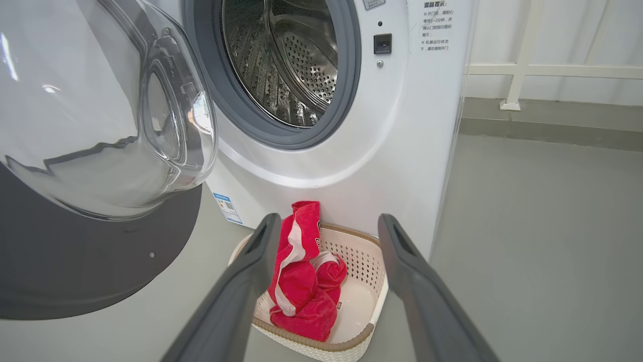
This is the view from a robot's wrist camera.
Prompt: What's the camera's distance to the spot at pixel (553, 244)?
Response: ~54.7cm

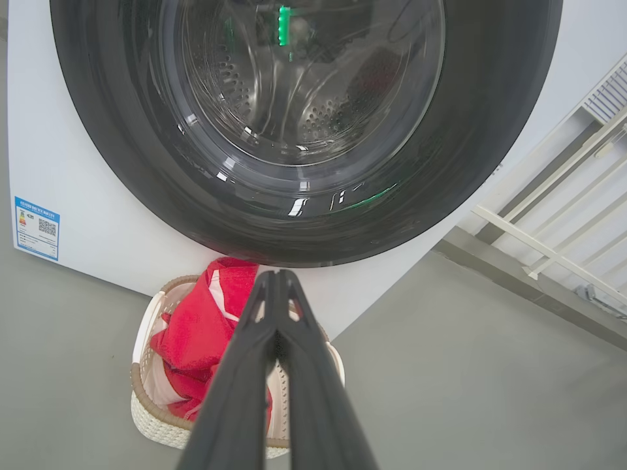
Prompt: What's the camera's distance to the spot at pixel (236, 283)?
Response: ~47.2cm

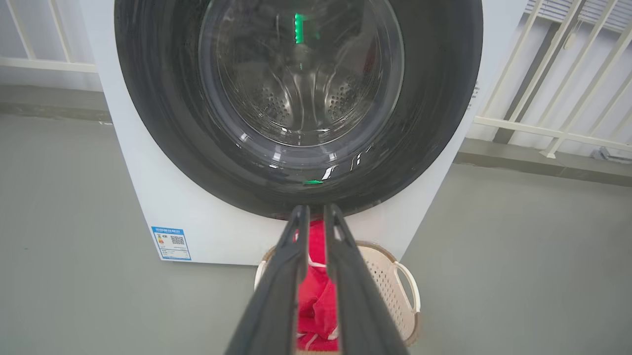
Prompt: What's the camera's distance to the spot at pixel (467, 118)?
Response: ~40.1cm

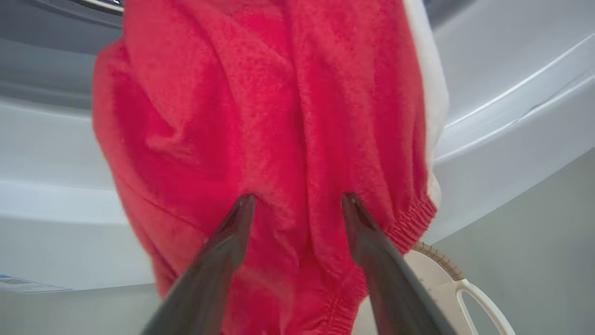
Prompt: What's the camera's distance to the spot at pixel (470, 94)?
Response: ~11.7cm

